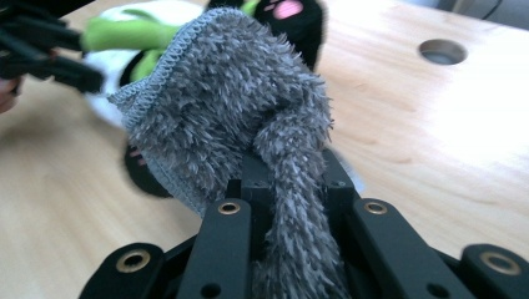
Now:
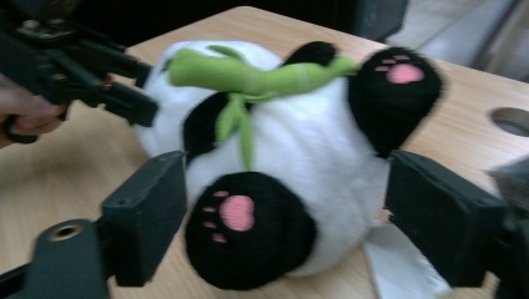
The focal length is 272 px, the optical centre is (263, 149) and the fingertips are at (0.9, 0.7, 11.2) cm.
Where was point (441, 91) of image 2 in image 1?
[322, 20]
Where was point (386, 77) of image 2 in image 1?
[273, 15]
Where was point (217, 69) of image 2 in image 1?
[128, 30]
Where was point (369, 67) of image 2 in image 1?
[260, 8]
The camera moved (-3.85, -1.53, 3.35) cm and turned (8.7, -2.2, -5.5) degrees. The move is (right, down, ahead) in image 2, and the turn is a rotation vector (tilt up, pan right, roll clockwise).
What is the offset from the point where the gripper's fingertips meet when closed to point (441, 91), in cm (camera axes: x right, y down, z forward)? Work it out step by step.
In image 1: (322, 20)
Lens distortion: small
With the camera's turn undone = (322, 20) rotated by (-8.7, 2.2, 5.5) degrees = (339, 73)
Disparity in x = 339 - 441 = -102 px
Pixels from centre = 339 - 263 = 76 px
Depth = (focal length * move right - pixels from centre * move ahead) / disparity = (272 * (-3.85) - 76 * 3.35) / (-102) = (-1047.2 - 254.6) / (-102) = -1301.8 / (-102) = 12.8 cm
Right of the camera = (x - centre x) * depth / focal length = (441 - 263) * 12.8 / 272 = 8.4 cm
Down from the camera = (y - centre y) * depth / focal length = (91 - 149) * 12.8 / 272 = -2.7 cm
From the fingertips = (right, down, depth) - fingertips = (8.4, -2.7, 12.8) - (0.9, 0.7, 11.2) = (7.5, -3.4, 1.6) cm
Between the fingers? no
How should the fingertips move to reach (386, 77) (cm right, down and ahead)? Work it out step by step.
In image 1: (273, 15)
Lens distortion: small
With the camera's turn undone = (273, 15) rotated by (-8.7, 2.2, 5.5) degrees = (293, 65)
Disparity in x = 293 - 386 = -93 px
Pixels from centre = 293 - 263 = 30 px
Depth = (focal length * move right - pixels from centre * move ahead) / disparity = (272 * (-3.85) - 30 * 3.35) / (-93) = (-1047.2 - 100.5) / (-93) = -1147.7 / (-93) = 12.3 cm
Right of the camera = (x - centre x) * depth / focal length = (386 - 263) * 12.3 / 272 = 5.6 cm
Down from the camera = (y - centre y) * depth / focal length = (77 - 149) * 12.3 / 272 = -3.3 cm
From the fingertips = (right, down, depth) - fingertips = (5.6, -3.3, 12.3) - (0.9, 0.7, 11.2) = (4.7, -4.0, 1.1) cm
Between the fingers? no
